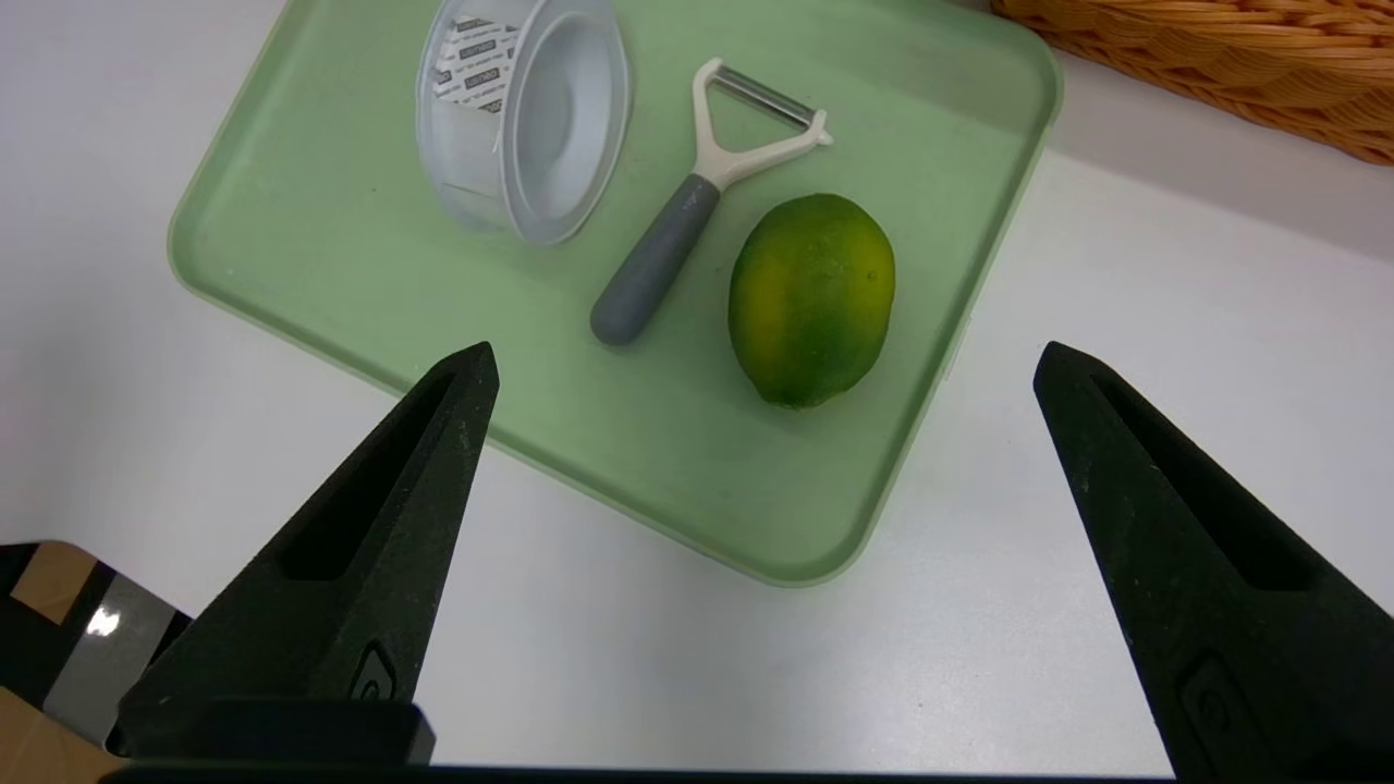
In this wrist-camera shot, is the green tray seen at (317, 243) to the right or the left of the green fruit seen at (815, 265)? -> left
The gripper's maximum opening is 2 cm. Is the green fruit seen at (815, 265) too wide to go between the fingers? Yes or no? -> yes
